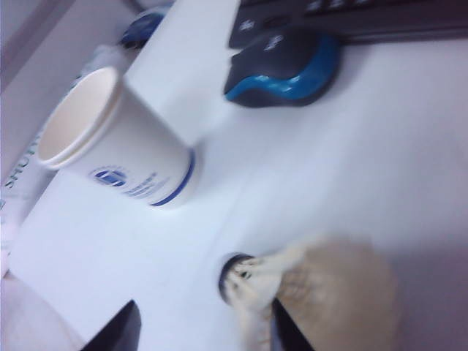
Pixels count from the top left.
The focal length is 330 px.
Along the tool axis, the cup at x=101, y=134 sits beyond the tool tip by 10 centimetres.
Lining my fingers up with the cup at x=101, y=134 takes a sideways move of 7 centimetres to the left.
